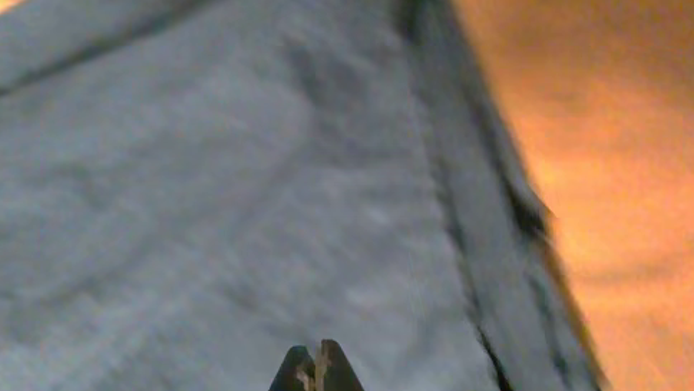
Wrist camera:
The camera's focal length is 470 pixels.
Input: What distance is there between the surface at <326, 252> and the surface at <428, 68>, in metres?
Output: 0.087 m
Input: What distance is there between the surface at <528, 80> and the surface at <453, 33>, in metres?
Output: 0.033 m
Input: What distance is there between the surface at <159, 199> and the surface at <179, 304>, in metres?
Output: 0.053 m
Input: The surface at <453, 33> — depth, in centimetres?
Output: 18.5 cm
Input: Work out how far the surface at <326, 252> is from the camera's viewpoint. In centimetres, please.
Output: 20.4 cm
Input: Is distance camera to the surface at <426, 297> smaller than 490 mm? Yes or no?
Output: Yes
